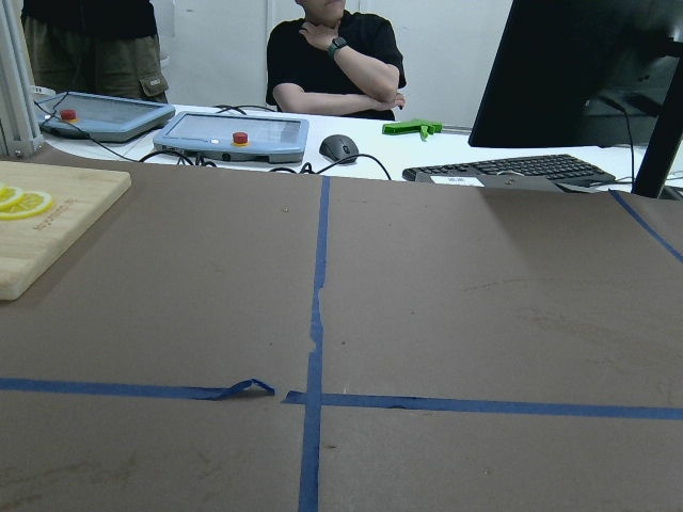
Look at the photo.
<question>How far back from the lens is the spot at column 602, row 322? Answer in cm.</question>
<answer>43 cm.</answer>
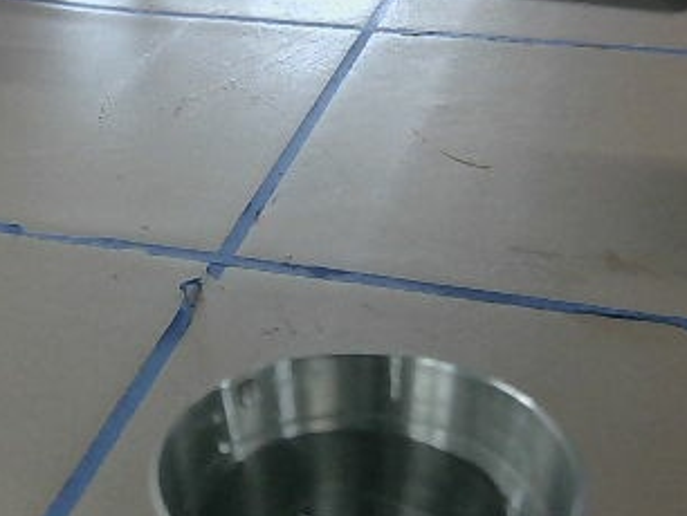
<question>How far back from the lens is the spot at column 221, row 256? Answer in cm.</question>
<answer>60 cm.</answer>
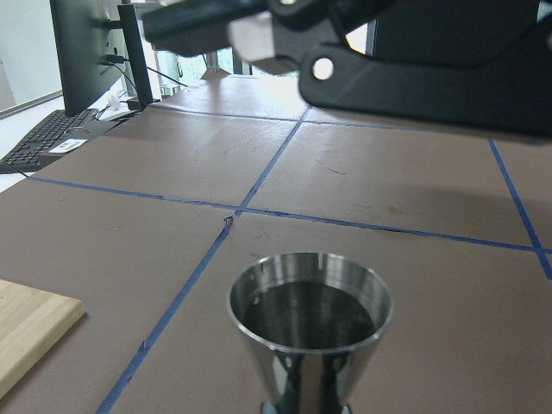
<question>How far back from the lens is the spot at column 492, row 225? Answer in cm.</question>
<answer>55 cm.</answer>
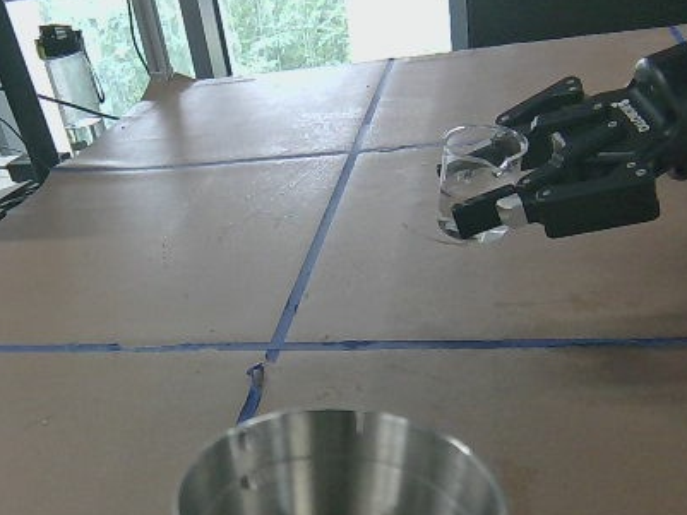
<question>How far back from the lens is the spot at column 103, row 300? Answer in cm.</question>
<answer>70 cm.</answer>
